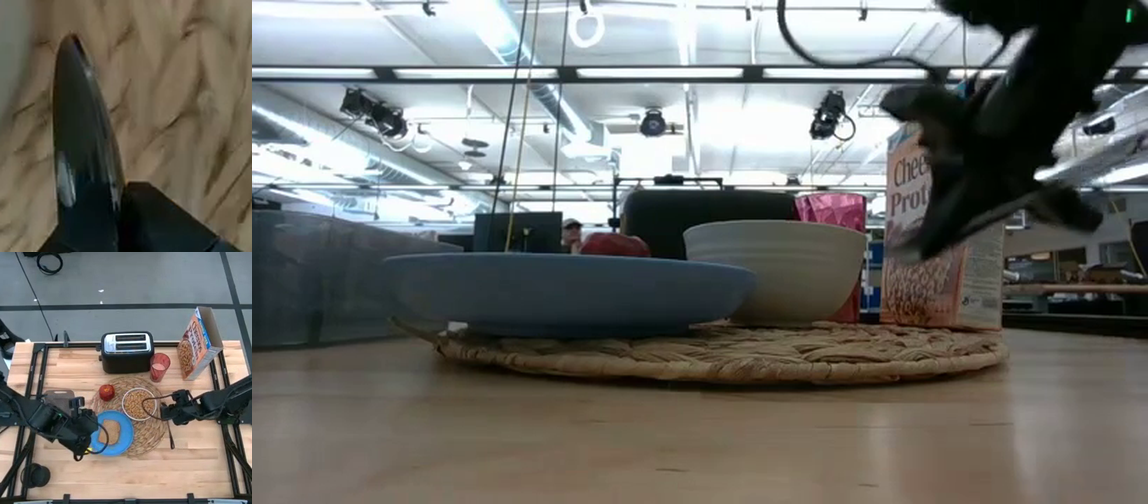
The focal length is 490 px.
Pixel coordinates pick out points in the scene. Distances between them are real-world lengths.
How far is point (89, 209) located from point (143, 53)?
96mm

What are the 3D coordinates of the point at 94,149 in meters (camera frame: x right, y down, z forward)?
(-0.007, 0.005, 0.104)

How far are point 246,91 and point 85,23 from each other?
0.065 m

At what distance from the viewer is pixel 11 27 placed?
147 millimetres

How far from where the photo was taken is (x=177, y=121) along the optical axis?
0.557 ft

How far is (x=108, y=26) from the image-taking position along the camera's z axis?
182 millimetres

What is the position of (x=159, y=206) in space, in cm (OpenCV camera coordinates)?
(0.6, 1.5, 9.3)

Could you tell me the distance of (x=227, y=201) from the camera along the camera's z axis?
163 millimetres

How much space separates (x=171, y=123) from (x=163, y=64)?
2.1 centimetres

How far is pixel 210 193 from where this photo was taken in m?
0.165

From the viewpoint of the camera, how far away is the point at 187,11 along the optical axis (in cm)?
17.2

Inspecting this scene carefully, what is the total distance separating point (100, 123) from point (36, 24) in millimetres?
99

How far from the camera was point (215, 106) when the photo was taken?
0.166m

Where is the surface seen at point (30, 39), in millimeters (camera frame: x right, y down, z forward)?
(-38, -34, 191)

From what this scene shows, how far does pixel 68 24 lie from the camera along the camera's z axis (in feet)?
0.614

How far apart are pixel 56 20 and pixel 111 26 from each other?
23 mm

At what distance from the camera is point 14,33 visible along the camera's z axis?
15.1 cm
